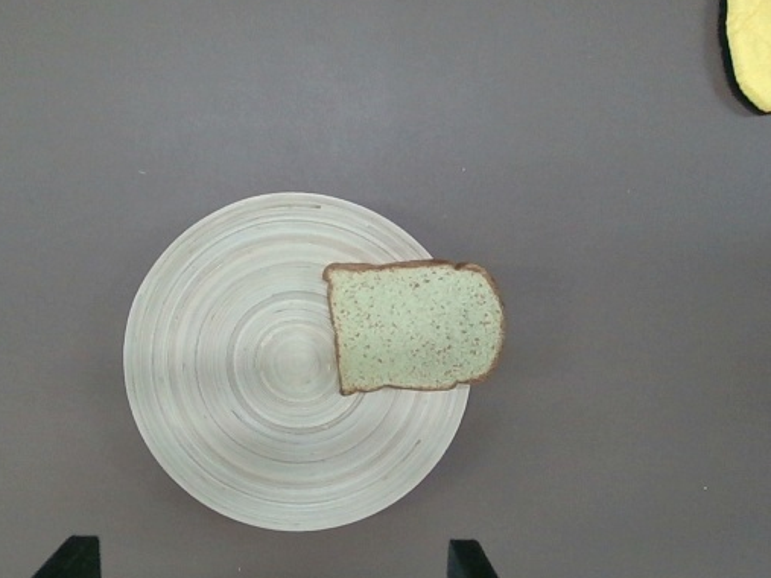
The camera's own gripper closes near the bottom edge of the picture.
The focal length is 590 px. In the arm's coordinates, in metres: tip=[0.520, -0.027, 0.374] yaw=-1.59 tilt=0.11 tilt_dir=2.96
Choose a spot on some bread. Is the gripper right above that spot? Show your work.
Bread: pixel (418, 324)
Spot straight below the gripper: (309, 315)
Gap right in the image ≈ 0.091 m
Gap up in the image ≈ -0.002 m
Image right, in the arm's axes = (cos(yaw), sin(yaw)) = (cos(-1.59), sin(-1.59)) = (-0.019, -1.000)
Image up, in the arm's axes = (-sin(yaw), cos(yaw)) = (1.000, -0.019)
Move = gap right × image right + gap up × image up = 0.091 × (-0.019, -1.000) + (-0.002) × (1.000, -0.019) = (-0.004, -0.091) m
New position = tip + move = (0.520, -0.027) + (-0.004, -0.091) = (0.516, -0.118) m
Distance to move = √((-0.004)² + (-0.091)²) = 0.091 m
Lined up (within 0.02 m)? 0.091 ≥ 0.02, so no
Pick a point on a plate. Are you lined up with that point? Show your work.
Plate: pixel (242, 412)
Spot straight below the gripper: (309, 315)
Gap right in the image ≈ -0.062 m
Gap up in the image ≈ -0.088 m
Image right, in the arm's axes = (cos(yaw), sin(yaw)) = (cos(-1.59), sin(-1.59)) = (-0.019, -1.000)
Image up, in the arm's axes = (-sin(yaw), cos(yaw)) = (1.000, -0.019)
Move = gap right × image right + gap up × image up = -0.062 × (-0.019, -1.000) + (-0.088) × (1.000, -0.019) = (-0.087, 0.064) m
New position = tip + move = (0.520, -0.027) + (-0.087, 0.064) = (0.433, 0.037) m
Distance to move = √((-0.087)² + 0.064²) = 0.108 m
Lined up (within 0.02 m)? 0.108 ≥ 0.02, so no
